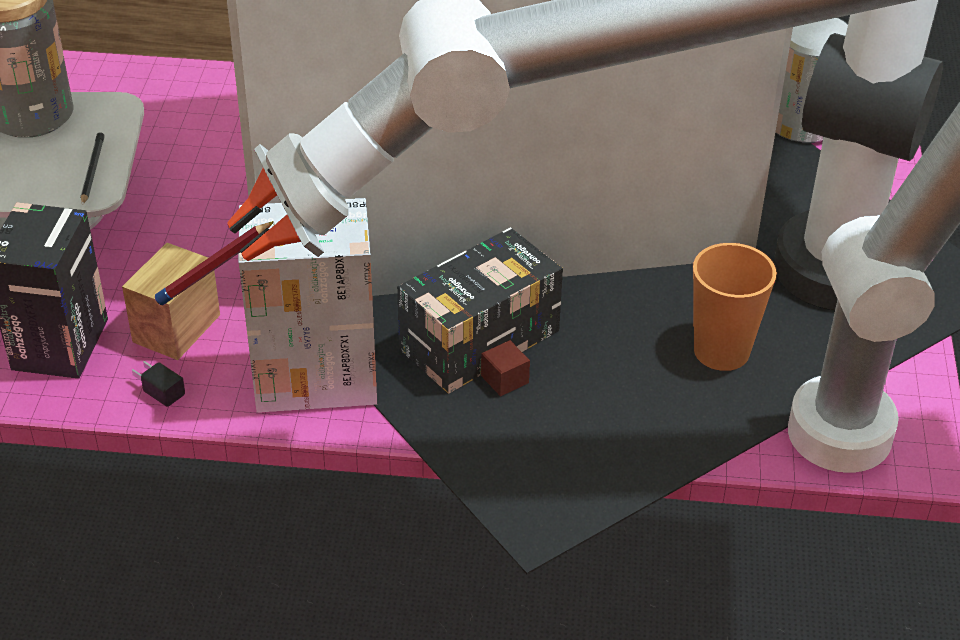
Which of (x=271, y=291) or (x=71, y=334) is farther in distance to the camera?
(x=71, y=334)

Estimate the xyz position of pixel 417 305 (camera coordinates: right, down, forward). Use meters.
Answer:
(-0.051, -0.012, 1.327)

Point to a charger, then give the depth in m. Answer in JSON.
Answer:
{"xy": [161, 383], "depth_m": 1.332}

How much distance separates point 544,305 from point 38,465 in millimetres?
1359

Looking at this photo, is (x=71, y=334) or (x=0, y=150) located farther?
(x=0, y=150)

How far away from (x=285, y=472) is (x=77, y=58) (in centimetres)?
93.5

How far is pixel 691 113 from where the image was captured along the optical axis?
53.57 inches

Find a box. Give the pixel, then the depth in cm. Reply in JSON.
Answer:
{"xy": [311, 317], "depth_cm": 126.8}

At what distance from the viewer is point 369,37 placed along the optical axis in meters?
1.258

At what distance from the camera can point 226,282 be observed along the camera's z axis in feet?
4.779

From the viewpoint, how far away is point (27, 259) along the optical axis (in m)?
1.287

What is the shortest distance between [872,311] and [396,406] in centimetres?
40.0

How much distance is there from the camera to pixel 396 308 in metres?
1.430

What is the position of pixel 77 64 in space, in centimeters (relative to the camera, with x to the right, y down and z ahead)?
(-42.6, -27.0, 170.6)

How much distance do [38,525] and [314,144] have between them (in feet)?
4.962

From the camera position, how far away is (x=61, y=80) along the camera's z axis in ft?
4.860

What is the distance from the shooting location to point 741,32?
103.3 centimetres

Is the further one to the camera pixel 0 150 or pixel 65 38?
pixel 65 38

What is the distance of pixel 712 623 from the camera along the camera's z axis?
2.287 metres
